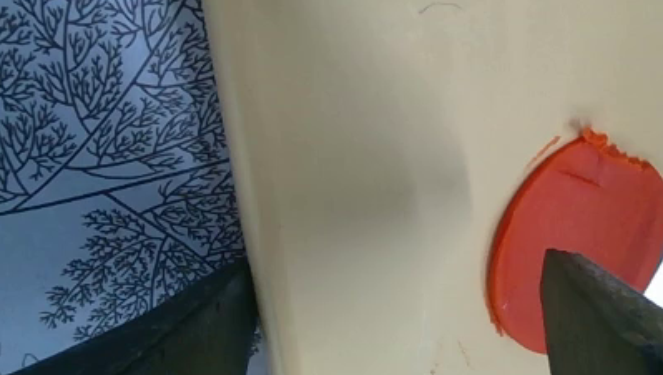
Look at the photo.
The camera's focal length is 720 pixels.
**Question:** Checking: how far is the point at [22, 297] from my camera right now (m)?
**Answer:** roughly 0.138 meters

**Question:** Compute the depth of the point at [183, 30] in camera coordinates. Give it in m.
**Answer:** roughly 0.132 meters

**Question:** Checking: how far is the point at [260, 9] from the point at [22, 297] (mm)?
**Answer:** roughly 69 millimeters

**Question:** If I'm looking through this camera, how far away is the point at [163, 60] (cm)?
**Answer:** roughly 13.2 centimeters

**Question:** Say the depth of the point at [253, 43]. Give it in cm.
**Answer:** roughly 13.5 centimeters

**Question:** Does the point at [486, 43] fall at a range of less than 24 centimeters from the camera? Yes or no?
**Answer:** yes

